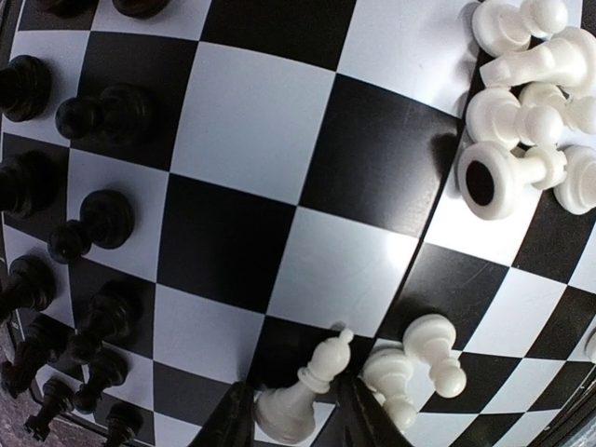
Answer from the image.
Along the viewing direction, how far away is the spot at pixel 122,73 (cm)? Estimated at 6.4cm.
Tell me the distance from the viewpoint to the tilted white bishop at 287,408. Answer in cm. About 8.1cm.
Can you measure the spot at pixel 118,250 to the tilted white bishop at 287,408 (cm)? About 6.5cm apart.
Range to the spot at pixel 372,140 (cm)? 6.8cm, roughly.
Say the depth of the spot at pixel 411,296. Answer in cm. Around 8.1cm.
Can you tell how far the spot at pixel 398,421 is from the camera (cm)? The spot at pixel 398,421 sits about 7.0cm away.
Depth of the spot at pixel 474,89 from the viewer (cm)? 6.3cm or so.
